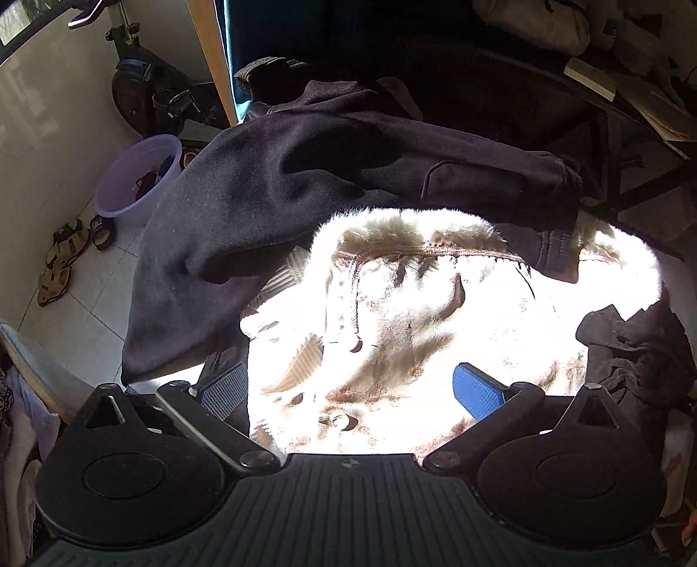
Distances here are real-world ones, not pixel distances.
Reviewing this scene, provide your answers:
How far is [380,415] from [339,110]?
0.342 m

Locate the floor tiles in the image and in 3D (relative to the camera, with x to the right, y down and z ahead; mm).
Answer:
(87, 323), at (-1031, 151, 978)

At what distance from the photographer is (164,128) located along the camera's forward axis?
1.171 meters

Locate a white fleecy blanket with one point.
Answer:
(436, 314)

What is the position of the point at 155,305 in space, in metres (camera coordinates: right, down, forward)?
(-0.259, 0.028, 0.383)

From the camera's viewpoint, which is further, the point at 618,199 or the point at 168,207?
the point at 618,199

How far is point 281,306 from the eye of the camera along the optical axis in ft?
1.118

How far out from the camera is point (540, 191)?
0.344 meters

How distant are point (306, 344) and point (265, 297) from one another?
0.073 metres

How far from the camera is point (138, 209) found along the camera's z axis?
1014 millimetres

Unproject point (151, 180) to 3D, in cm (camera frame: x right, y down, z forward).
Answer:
(-88.1, -47.1, 121.7)

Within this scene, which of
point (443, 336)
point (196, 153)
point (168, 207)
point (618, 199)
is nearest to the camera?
point (443, 336)

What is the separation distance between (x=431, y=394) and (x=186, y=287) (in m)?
0.309

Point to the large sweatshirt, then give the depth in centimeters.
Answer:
[270,188], 33.2 centimeters

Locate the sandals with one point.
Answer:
(61, 266)

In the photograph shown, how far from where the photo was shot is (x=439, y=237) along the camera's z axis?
34.2 centimetres

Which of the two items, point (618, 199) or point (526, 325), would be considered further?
point (618, 199)

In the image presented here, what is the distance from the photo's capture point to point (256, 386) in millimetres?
339

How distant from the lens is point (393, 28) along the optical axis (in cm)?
39.0

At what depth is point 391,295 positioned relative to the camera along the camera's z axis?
1.029 ft

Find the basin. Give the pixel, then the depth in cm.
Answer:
[140,183], 123.6 cm

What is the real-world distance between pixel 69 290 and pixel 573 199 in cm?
169.6
